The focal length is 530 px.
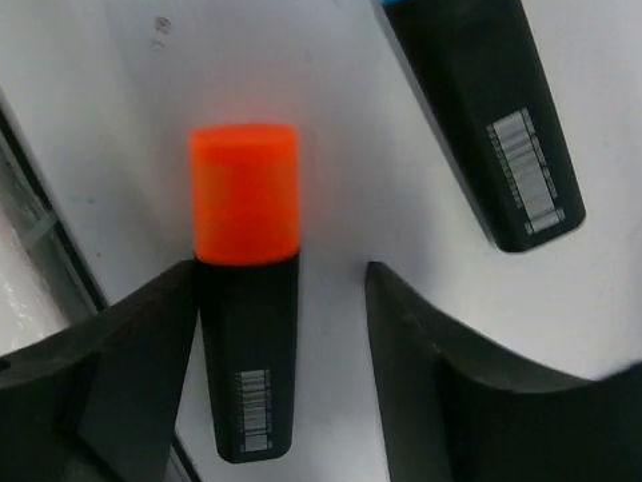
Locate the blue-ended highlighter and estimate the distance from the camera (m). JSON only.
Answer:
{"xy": [462, 63], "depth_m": 0.115}

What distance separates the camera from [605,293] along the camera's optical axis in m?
0.160

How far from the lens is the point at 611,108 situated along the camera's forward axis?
0.444 ft

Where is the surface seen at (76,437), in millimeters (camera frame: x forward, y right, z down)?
(72, -34, 27)

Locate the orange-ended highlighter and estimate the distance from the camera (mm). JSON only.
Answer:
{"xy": [246, 290], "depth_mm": 135}

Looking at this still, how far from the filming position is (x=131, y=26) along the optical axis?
0.122 metres

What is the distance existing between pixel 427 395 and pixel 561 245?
9.1 cm

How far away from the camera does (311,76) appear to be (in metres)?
0.129

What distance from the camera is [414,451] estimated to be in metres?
0.092

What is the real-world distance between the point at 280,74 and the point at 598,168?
0.292 ft

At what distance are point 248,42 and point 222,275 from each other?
0.058m

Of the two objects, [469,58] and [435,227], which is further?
[435,227]

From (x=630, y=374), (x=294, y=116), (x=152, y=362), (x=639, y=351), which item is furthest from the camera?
(x=639, y=351)

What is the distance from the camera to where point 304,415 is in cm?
17.6

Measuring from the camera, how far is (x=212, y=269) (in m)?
0.133

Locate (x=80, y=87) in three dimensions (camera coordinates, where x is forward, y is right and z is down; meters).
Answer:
(0.127, -0.061, -0.039)

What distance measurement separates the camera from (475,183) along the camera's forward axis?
133mm

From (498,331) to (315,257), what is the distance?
0.062 meters

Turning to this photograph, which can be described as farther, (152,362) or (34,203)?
(34,203)
